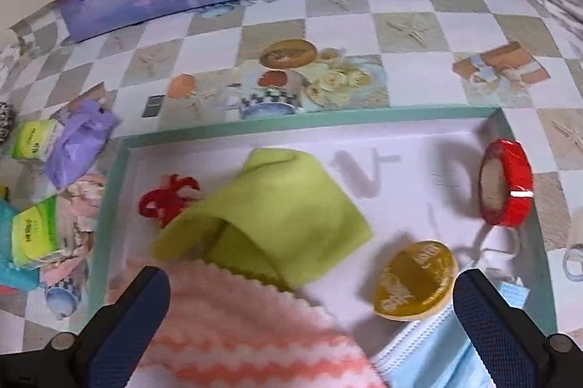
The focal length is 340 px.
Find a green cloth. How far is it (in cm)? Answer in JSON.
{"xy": [282, 225], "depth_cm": 19.6}
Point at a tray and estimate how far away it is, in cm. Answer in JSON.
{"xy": [429, 150], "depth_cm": 23.9}
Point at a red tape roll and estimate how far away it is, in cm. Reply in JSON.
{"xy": [510, 152], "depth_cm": 17.5}
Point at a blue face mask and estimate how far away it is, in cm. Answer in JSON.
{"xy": [433, 370], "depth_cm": 15.4}
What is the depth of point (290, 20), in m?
0.326
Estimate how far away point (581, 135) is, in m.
0.228
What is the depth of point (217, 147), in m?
0.256
